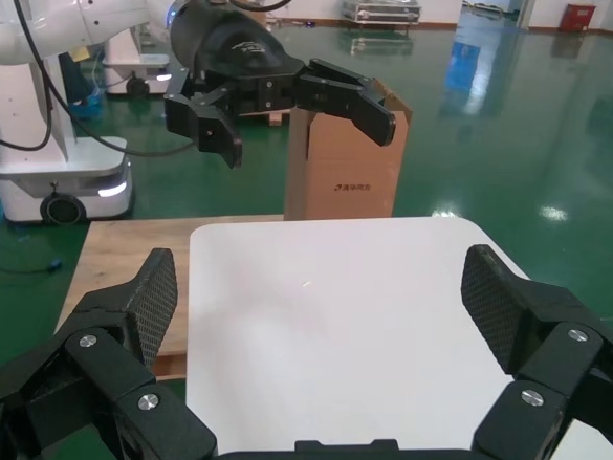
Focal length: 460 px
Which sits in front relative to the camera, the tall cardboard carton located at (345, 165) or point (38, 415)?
point (38, 415)
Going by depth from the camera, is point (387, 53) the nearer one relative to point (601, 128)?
no
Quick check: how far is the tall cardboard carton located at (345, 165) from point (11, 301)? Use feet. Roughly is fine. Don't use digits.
five feet
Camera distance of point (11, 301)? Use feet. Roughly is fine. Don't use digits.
six feet
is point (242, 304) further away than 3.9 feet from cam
no
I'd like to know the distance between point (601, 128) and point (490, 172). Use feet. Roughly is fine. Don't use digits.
four feet
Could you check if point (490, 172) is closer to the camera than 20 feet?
yes
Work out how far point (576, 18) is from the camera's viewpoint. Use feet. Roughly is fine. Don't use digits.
twenty-two feet
